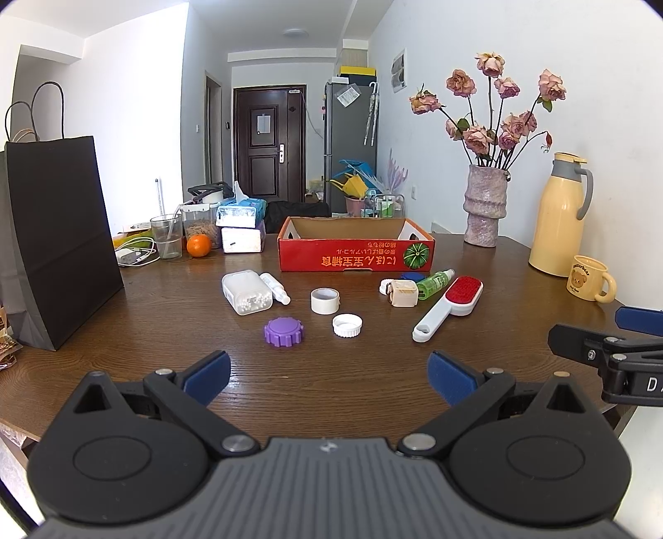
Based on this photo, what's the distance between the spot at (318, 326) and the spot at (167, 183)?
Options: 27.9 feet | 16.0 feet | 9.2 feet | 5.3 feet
9.2 feet
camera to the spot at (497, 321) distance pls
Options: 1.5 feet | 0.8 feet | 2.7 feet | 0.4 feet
1.5 feet
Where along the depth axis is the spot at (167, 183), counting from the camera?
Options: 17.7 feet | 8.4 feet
8.4 feet
